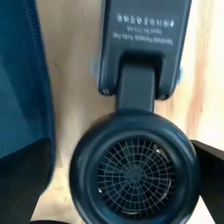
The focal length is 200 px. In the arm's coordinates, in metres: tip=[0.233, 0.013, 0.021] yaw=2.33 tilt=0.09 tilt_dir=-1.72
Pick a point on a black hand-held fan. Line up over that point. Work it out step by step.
Black hand-held fan: at (134, 168)
Going straight down, the gripper lands at: (120, 149)
Offset right in the picture ≈ 0.005 m
Offset up in the picture ≈ 0.005 m (as if seen from straight overhead; perspective puts the point's pixel below the landing spot)
Picture right, in the arm's axes = (cos(yaw), sin(yaw)) = (cos(2.33), sin(2.33)) = (-0.688, 0.725)
Picture up, in the arm's axes = (-sin(yaw), cos(yaw)) = (-0.725, -0.688)
Move = offset right · picture right + offset up · picture up = 0.005 · (-0.688, 0.725) + 0.005 · (-0.725, -0.688) = (-0.007, 0.000) m
New position = tip + move = (0.233, 0.013) + (-0.007, 0.000) = (0.226, 0.013) m
Distance to move = √((-0.007)² + 0.000²) = 0.007 m
Lined up before moving (within 0.02 m)? 0.007 < 0.02, so yes
